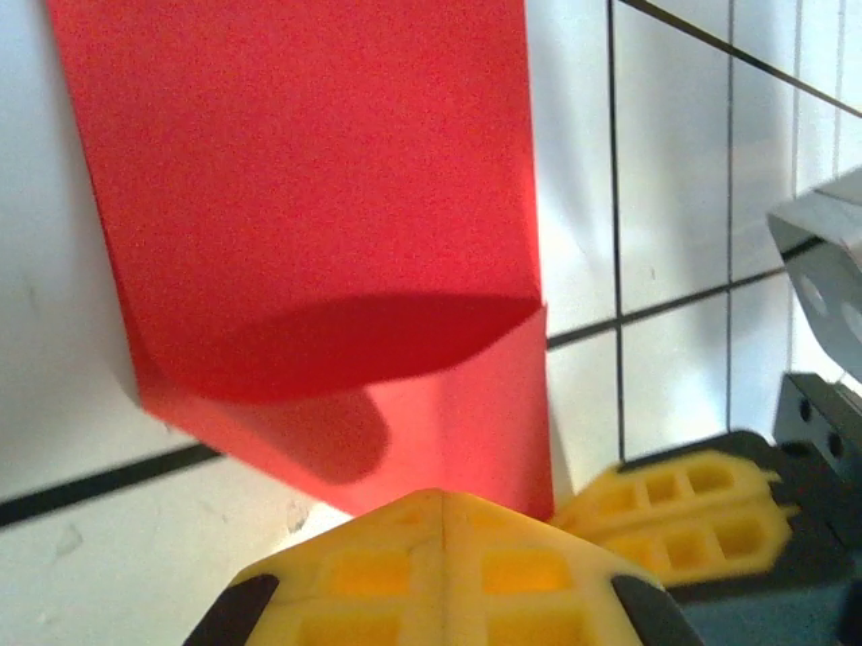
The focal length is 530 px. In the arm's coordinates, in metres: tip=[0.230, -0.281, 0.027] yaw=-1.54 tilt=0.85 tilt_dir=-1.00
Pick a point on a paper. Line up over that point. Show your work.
Paper: at (310, 202)
Going straight down, the gripper lands at: (371, 491)
Offset right in the image ≈ -0.013 m
Offset up in the image ≈ 0.056 m
Image right, in the arm's axes = (cos(yaw), sin(yaw)) = (cos(-1.54), sin(-1.54)) = (0.031, -1.000)
Image up, in the arm's axes = (-sin(yaw), cos(yaw)) = (1.000, 0.031)
Move = offset right * image right + offset up * image up = -0.013 * (0.031, -1.000) + 0.056 * (1.000, 0.031) = (0.056, 0.015) m
Goal = tip + move = (0.230, -0.281) + (0.056, 0.015) = (0.286, -0.266) m
Distance to move = sqrt(0.056^2 + 0.015^2) = 0.058 m
Lined up before moving (within 0.02 m)? 0.058 >= 0.02, so no
